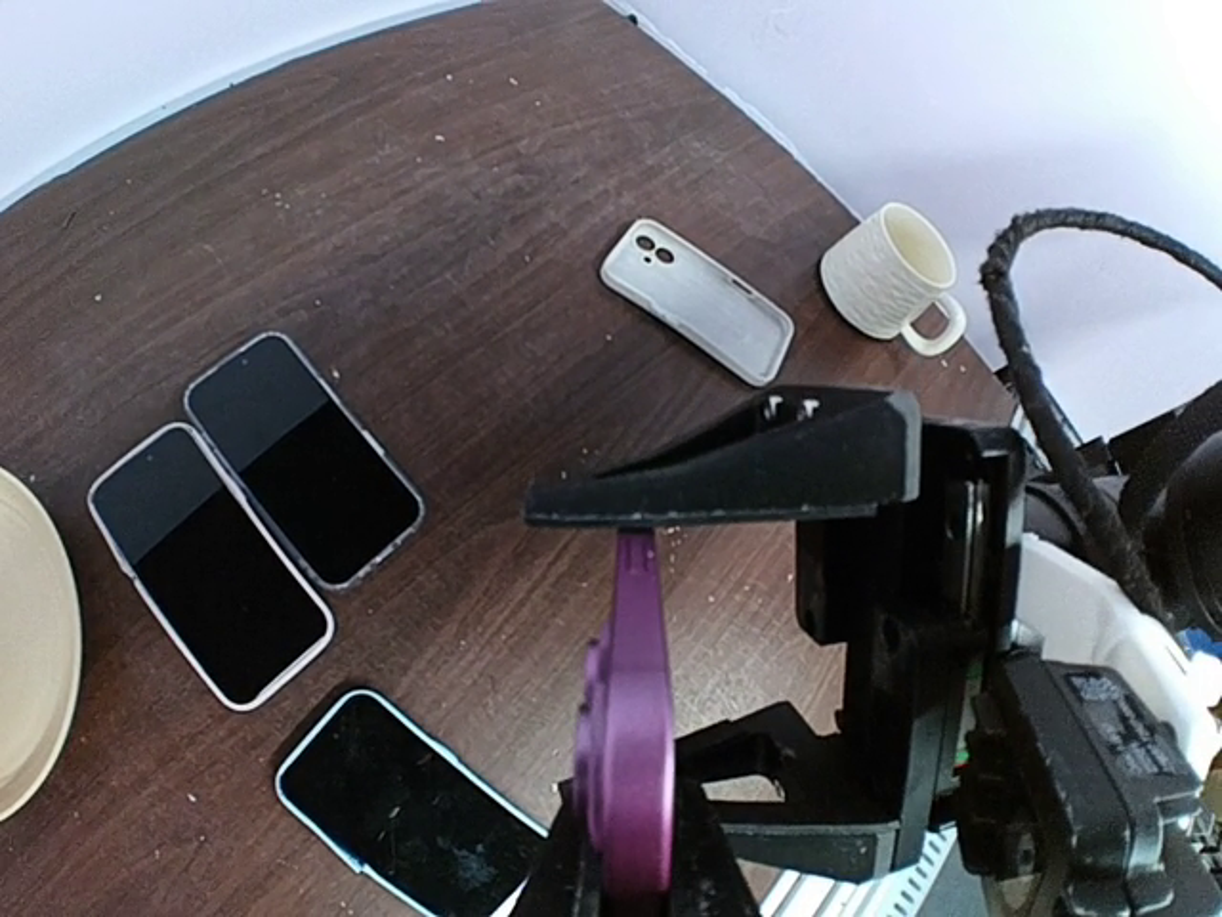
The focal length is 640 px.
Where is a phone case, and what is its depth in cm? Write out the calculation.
Pixel: (655, 268)
Endpoints: (618, 243), (783, 357)
Size in the image = √((783 − 618)² + (357 − 243)²) = 201 px
Physical size ≈ 15.4 cm
Distance = focal length × physical size ÷ size in the image = 640 × 15.4 ÷ 201 = 49.0 cm
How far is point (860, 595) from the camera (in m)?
0.160
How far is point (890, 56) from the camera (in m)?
0.519
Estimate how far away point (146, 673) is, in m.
0.257
